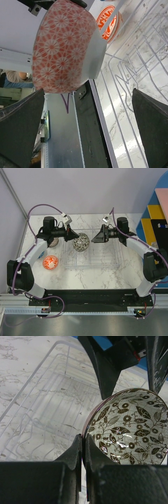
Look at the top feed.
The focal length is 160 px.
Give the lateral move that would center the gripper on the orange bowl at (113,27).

65 mm to the right

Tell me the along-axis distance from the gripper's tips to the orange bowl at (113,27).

approximately 270 mm

